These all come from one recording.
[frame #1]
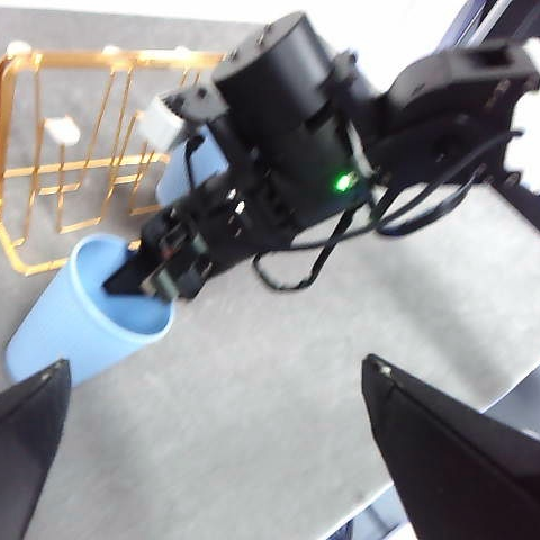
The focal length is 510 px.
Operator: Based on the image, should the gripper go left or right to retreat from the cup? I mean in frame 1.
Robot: right
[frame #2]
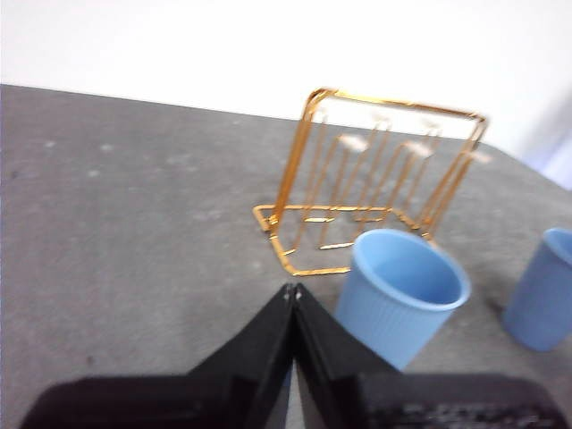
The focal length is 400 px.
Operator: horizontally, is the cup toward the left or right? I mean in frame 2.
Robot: right
